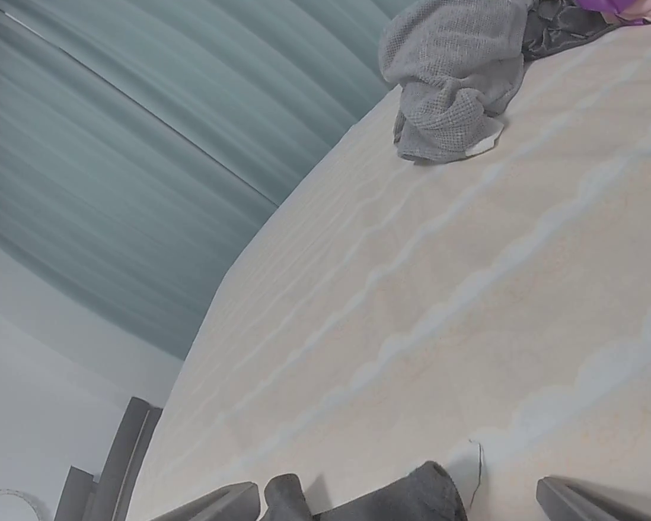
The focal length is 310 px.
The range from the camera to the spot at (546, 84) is nine inches.
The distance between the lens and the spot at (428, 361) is five inches.
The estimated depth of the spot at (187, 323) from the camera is eighty-eight inches.
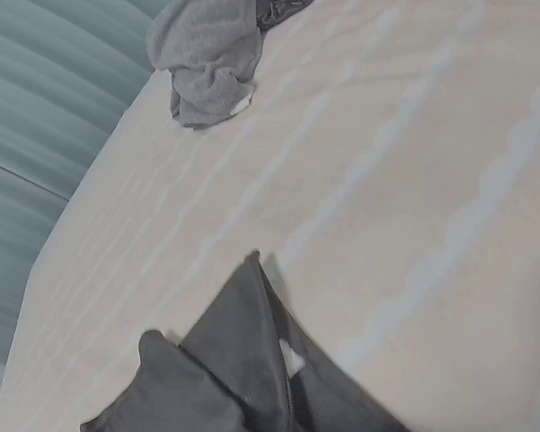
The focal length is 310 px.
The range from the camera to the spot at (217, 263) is ten inches.
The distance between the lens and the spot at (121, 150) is thirty-one inches.
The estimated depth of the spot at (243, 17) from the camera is seventeen inches.
